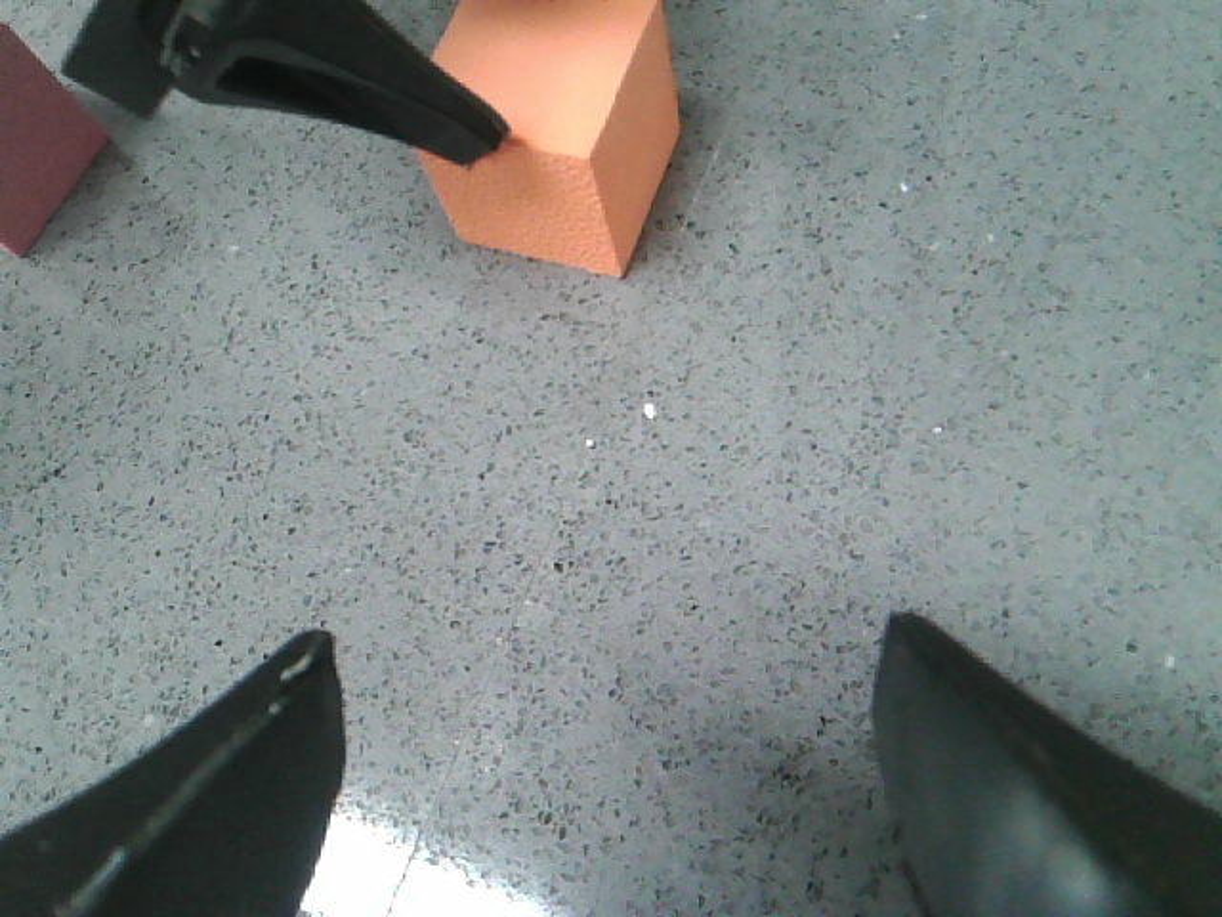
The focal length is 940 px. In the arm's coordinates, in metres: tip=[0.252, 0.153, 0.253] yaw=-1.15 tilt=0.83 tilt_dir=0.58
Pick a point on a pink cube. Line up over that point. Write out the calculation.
Pink cube: pixel (52, 138)
Going straight down, the gripper lands at: (730, 801)
Offset right in the picture: about -0.226 m
Offset up in the picture: about 0.232 m
Picture right, in the arm's axes = (cos(yaw), sin(yaw)) = (cos(-1.15), sin(-1.15)) = (0.408, -0.913)
Picture up, in the arm's axes = (-sin(yaw), cos(yaw)) = (0.913, 0.408)
Move = offset right * picture right + offset up * picture up = -0.226 * (0.408, -0.913) + 0.232 * (0.913, 0.408) = (0.120, 0.301) m
Goal = tip + move = (0.252, 0.153) + (0.120, 0.301) = (0.372, 0.454) m
Length of the move = sqrt(0.120^2 + 0.301^2) = 0.324 m
Lined up already (within 0.02 m)? 0.324 >= 0.02, so no
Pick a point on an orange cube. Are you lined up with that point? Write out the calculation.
Orange cube: pixel (579, 71)
Going straight down, the gripper lands at: (730, 801)
Offset right in the picture: about -0.022 m
Offset up in the picture: about 0.187 m
Picture right, in the arm's axes = (cos(yaw), sin(yaw)) = (cos(-1.15), sin(-1.15)) = (0.408, -0.913)
Picture up, in the arm's axes = (-sin(yaw), cos(yaw)) = (0.913, 0.408)
Move = offset right * picture right + offset up * picture up = -0.022 * (0.408, -0.913) + 0.187 * (0.913, 0.408) = (0.162, 0.096) m
Goal = tip + move = (0.252, 0.153) + (0.162, 0.096) = (0.414, 0.249) m
Length of the move = sqrt(0.162^2 + 0.096^2) = 0.188 m
Lined up (within 0.02 m)? 0.188 >= 0.02, so no
